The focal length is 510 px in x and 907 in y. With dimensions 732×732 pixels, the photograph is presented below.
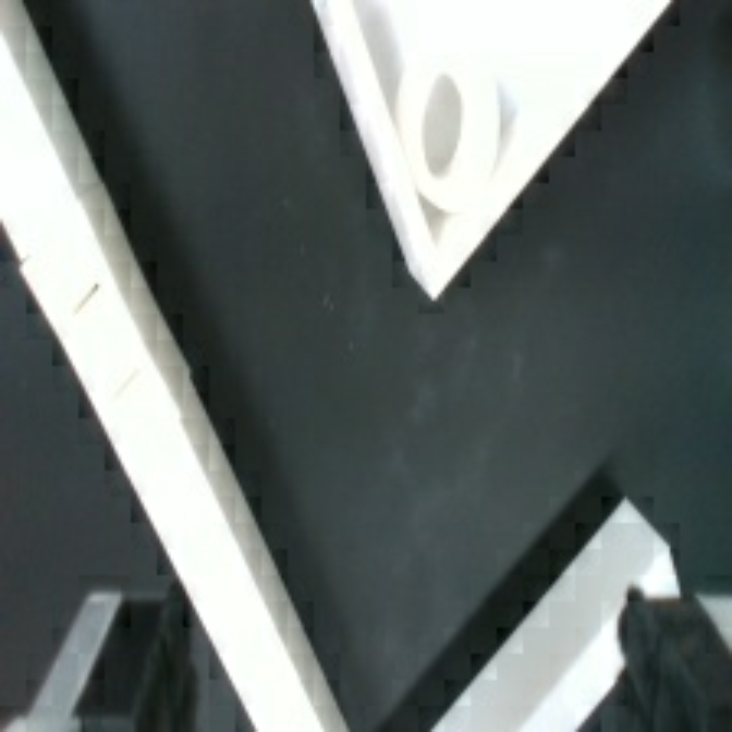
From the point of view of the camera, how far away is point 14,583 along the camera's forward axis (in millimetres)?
200

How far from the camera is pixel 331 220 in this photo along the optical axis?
20.5 centimetres

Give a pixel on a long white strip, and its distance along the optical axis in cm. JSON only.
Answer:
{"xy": [132, 361], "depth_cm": 16.9}

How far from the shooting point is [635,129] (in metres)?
0.23

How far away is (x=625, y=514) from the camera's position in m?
0.25

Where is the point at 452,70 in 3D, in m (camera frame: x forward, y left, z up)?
(0.182, -0.029, 0.057)

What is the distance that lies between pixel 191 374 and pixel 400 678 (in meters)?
0.12

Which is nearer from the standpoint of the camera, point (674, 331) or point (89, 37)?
point (89, 37)

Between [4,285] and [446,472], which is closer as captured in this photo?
[4,285]

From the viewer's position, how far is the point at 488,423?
0.770 feet

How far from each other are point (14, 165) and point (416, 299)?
5.59 inches

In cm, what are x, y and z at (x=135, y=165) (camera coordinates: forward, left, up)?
(18.7, 8.5, 4.0)

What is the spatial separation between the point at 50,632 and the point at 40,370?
0.06 metres

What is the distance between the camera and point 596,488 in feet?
0.83

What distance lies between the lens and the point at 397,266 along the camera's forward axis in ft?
0.70

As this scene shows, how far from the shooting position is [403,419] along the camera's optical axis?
0.739 feet

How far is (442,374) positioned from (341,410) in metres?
0.04

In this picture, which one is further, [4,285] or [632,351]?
[632,351]

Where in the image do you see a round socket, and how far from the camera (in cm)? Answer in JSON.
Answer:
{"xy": [442, 132], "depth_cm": 20.2}
